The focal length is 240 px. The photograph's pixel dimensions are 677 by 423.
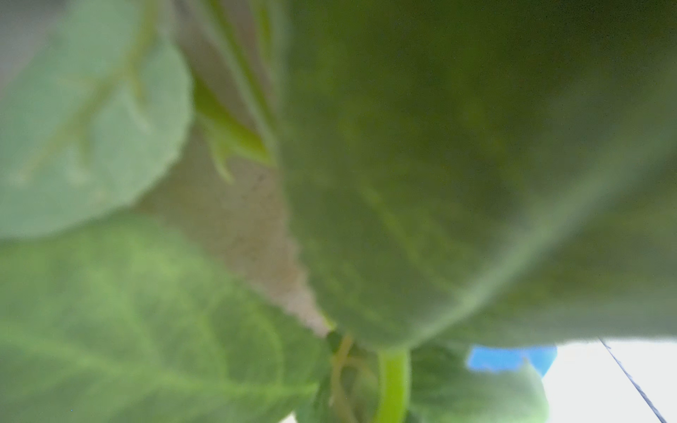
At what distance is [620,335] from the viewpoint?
2.32 inches
